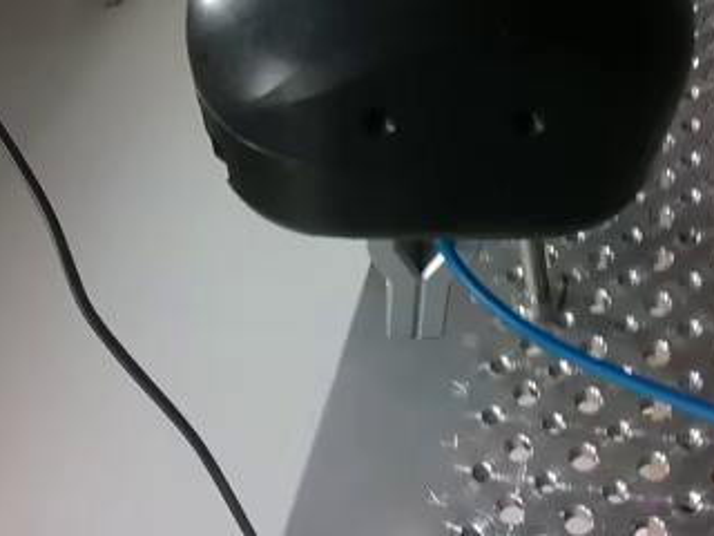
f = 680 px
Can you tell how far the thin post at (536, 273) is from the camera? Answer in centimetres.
23.7 cm
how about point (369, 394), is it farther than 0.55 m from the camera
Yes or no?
No
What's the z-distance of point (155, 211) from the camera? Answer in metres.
0.359 m
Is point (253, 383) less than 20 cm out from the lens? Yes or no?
No
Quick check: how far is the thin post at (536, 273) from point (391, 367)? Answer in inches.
2.5 in
